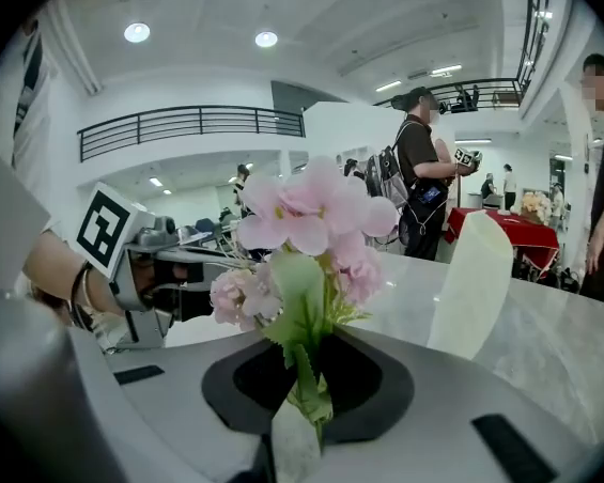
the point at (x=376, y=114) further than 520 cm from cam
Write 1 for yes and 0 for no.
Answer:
0
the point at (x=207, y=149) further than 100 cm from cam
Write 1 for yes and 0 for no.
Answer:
1
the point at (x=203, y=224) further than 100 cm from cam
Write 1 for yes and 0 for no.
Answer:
1
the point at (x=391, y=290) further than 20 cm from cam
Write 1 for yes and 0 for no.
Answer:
1
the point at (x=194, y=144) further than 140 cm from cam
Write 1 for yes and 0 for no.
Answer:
1
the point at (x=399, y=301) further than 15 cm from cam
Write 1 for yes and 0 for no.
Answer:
1
